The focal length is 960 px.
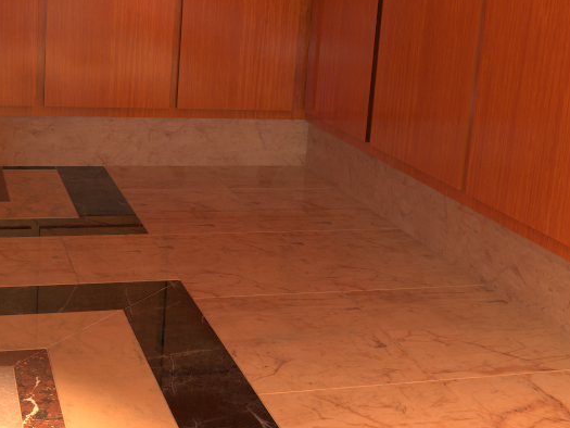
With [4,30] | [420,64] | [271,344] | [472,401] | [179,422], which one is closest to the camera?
[179,422]

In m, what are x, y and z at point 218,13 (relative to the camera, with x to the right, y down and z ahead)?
(-0.32, -0.96, 4.53)

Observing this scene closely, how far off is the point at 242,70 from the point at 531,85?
1954mm

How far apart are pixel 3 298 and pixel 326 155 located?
2147mm

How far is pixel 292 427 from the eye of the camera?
2.27m

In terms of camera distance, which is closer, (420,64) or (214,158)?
(420,64)

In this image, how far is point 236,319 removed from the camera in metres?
2.86

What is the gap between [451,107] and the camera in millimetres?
3434

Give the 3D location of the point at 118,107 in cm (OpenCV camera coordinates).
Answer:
(-78, -50, 449)

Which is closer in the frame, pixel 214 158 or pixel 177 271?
pixel 177 271

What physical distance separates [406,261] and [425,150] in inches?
16.8

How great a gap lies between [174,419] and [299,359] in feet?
1.60

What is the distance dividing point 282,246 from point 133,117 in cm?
135

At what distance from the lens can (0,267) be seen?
3126 mm

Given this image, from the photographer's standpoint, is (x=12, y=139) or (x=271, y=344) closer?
(x=271, y=344)

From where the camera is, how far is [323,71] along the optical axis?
4.55m

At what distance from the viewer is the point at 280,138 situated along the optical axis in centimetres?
486

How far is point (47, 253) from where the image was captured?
10.8 ft

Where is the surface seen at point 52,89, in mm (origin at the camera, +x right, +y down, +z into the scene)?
(-1069, -570, 4366)

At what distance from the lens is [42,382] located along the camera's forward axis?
2.37 m

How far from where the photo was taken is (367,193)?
424 cm

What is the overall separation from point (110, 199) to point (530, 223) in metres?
1.81

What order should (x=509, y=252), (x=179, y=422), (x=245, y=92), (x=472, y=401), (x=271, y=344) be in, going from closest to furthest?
1. (x=179, y=422)
2. (x=472, y=401)
3. (x=271, y=344)
4. (x=509, y=252)
5. (x=245, y=92)
